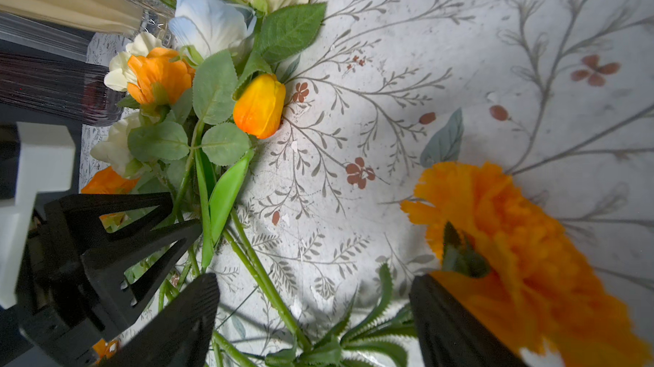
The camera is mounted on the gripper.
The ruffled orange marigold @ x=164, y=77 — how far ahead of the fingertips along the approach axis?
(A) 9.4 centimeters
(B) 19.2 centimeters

B

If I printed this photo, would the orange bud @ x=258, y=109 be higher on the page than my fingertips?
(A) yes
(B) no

A

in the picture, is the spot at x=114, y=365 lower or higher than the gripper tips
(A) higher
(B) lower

B

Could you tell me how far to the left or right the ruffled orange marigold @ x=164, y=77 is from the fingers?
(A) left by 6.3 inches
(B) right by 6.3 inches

A

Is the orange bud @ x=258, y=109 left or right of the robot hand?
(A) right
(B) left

B

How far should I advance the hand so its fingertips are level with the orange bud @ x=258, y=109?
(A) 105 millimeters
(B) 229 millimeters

A

